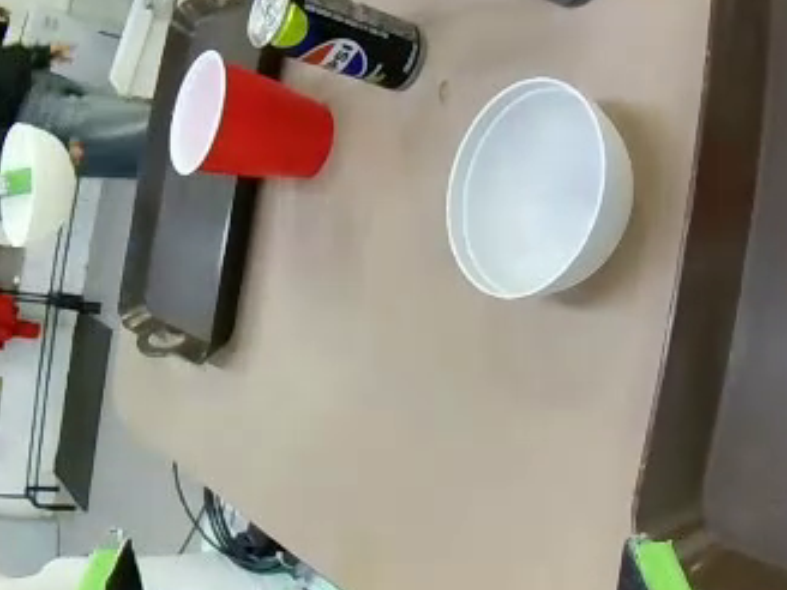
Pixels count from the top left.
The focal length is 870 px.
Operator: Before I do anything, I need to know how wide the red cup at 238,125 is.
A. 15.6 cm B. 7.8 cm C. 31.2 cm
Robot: B.
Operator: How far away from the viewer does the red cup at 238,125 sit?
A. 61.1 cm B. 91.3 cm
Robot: A.
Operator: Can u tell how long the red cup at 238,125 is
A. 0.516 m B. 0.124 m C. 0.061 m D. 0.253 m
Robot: B.
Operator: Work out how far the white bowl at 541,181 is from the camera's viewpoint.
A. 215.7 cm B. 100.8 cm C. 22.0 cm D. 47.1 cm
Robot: D.
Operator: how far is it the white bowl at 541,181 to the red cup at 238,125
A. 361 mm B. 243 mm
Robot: B.
